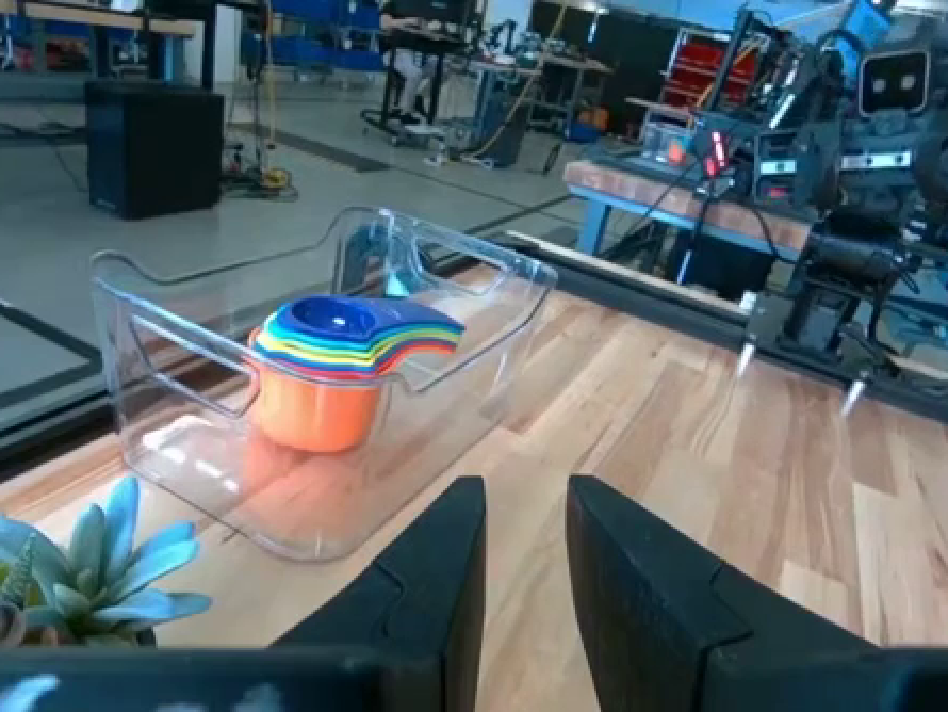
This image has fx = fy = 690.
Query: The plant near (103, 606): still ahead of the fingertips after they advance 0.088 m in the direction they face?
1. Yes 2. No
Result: 2
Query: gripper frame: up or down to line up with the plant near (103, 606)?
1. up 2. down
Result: 2
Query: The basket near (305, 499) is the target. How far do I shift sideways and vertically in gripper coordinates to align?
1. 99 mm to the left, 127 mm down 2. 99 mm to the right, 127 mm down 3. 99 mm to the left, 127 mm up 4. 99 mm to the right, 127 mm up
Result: 1
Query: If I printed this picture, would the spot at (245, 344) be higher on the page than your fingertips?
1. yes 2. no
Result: 1
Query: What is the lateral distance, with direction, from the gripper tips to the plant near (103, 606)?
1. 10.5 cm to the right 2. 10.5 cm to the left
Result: 2
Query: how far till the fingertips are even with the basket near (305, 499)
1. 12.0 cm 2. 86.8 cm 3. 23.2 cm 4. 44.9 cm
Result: 3
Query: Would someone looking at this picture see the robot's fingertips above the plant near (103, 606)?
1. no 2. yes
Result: 2
